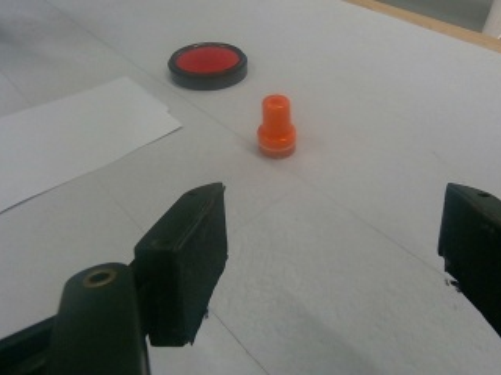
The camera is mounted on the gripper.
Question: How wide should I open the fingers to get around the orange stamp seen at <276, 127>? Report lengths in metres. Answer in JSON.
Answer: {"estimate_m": 0.021}

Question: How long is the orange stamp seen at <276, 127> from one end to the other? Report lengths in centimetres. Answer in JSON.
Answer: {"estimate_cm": 4.0}

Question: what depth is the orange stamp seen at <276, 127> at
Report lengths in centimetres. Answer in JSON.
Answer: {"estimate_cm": 21.7}

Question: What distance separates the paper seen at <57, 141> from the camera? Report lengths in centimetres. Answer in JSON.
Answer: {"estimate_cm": 23.6}

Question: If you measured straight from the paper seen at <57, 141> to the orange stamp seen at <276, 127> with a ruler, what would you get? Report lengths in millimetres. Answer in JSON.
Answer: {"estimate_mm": 156}

